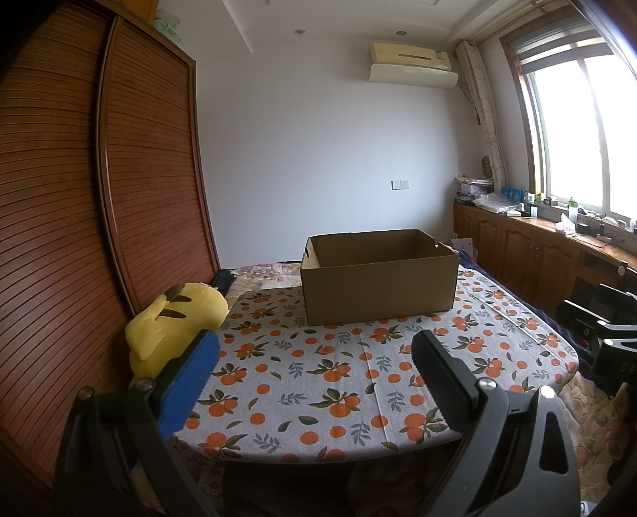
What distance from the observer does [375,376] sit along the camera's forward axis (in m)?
0.324

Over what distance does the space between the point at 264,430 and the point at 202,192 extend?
126.3 cm

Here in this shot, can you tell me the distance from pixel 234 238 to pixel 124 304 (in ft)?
5.717

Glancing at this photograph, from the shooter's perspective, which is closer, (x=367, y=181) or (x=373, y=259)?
(x=373, y=259)

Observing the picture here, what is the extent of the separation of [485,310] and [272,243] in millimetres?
2069

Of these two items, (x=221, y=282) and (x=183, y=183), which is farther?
(x=221, y=282)

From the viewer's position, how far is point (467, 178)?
1947mm

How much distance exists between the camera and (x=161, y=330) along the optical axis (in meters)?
0.545

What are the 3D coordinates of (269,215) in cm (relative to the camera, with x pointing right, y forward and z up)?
(-43.4, 222.8, 45.1)

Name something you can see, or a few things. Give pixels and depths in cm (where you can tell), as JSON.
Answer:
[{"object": "yellow plush toy", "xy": [171, 322], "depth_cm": 60.0}, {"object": "brown slatted wardrobe", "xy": [80, 218]}, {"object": "open brown cardboard box", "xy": [378, 284], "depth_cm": 43.1}, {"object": "orange-print cloth", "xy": [319, 378], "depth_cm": 33.6}]

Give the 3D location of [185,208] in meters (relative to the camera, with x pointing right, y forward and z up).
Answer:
(-0.628, 1.033, 0.264)

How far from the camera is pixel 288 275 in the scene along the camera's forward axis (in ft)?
4.573

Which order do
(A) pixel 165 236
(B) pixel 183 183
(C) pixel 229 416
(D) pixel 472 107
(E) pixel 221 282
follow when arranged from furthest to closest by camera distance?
(D) pixel 472 107 > (E) pixel 221 282 > (B) pixel 183 183 > (A) pixel 165 236 > (C) pixel 229 416

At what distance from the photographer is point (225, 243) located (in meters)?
2.316

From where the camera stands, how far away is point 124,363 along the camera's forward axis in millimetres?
540

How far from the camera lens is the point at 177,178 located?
0.955 meters

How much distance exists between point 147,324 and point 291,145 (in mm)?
1931

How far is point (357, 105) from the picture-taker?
1.869 meters
